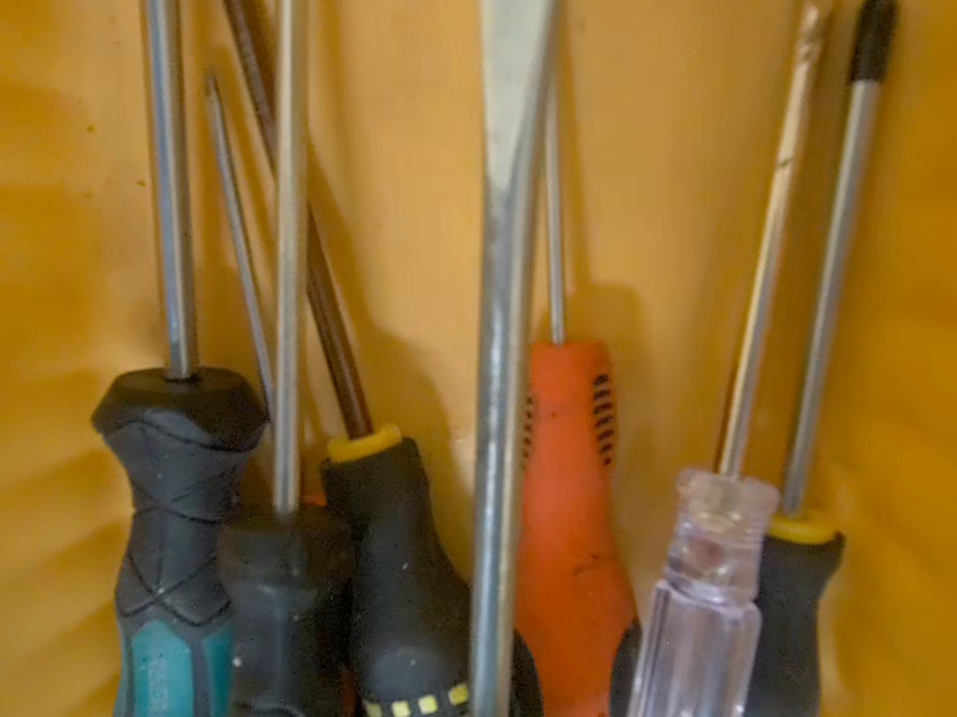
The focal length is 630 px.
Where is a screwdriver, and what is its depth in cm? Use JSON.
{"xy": [179, 415], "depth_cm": 10.7}
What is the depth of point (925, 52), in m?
0.088
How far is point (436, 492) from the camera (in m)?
0.125
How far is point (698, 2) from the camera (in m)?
0.093
